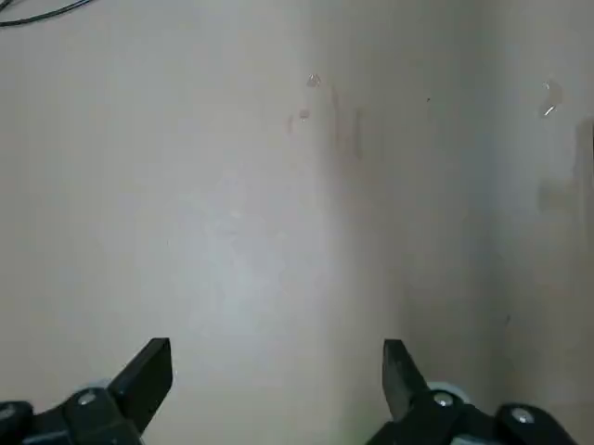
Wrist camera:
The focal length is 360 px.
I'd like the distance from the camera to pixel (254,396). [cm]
60.5 centimeters
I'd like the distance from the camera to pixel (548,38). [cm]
52.0 centimeters
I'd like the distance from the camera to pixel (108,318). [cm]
58.6 centimeters
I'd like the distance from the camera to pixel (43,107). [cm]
53.2 centimeters
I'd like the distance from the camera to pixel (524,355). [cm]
59.5 centimeters
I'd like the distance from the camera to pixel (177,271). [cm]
57.3 centimeters
